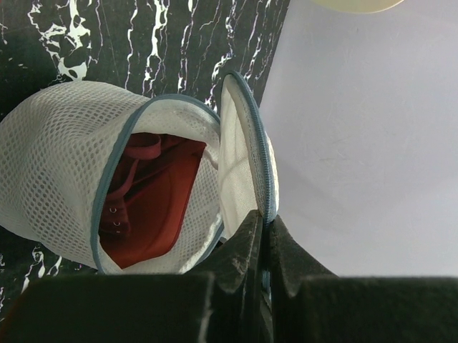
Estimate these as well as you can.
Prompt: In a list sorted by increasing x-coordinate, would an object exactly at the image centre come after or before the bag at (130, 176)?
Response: after

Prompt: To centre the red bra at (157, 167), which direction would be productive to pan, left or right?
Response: left

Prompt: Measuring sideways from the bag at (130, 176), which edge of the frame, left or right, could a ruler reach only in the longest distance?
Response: right

